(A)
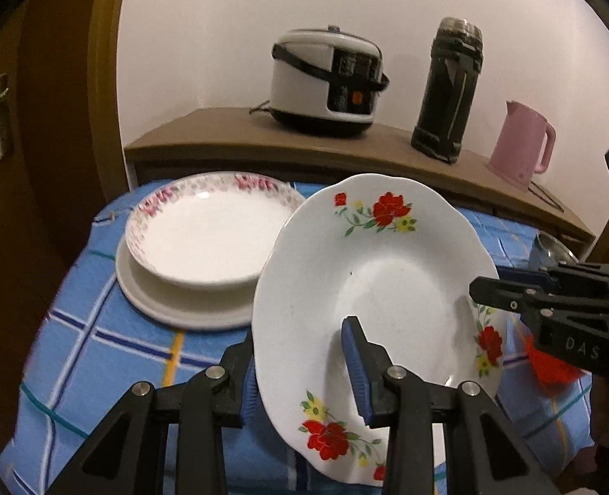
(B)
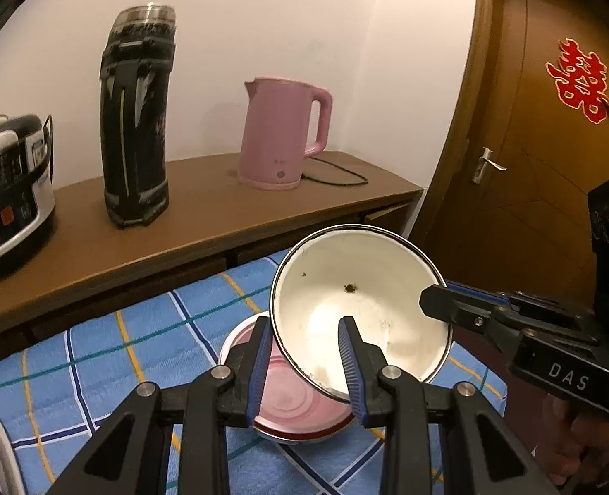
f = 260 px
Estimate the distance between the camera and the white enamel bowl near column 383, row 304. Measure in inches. 7.0 inches
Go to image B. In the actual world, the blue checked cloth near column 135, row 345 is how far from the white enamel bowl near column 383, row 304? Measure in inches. 10.3 inches
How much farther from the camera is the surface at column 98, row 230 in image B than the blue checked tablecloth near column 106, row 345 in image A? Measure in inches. 6.6 inches
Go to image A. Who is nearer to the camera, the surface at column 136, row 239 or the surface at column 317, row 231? the surface at column 317, row 231
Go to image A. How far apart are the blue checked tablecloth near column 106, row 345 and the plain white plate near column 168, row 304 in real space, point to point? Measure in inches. 2.4 inches
